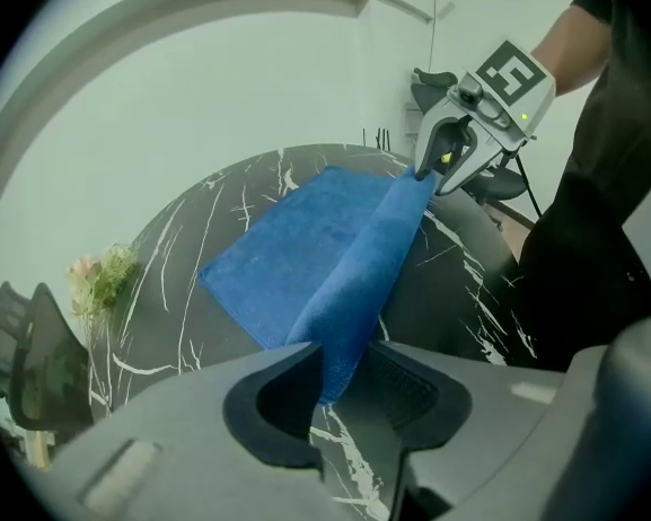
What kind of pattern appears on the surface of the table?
White, marble-like veins
What's the camera's distance to the spot at pixel (410, 139)?
44.6 in.
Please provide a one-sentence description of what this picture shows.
Two grippers hold a blue cloth that is partly folded over on a round, dark, marbled table, with a person standing at the right and flowers at the left.
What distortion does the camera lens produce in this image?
Wide-angle, fisheye-like curvature
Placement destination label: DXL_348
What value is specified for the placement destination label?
DXL_348
Depth of the cloth near (317, 258) from the viewer?
7.1 in.
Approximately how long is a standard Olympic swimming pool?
A standard Olympic swimming pool is 50 metres long.
Please compute the straight-line distance between the spot at pixel (282, 356) and the cloth near (317, 258).
4.6 in.
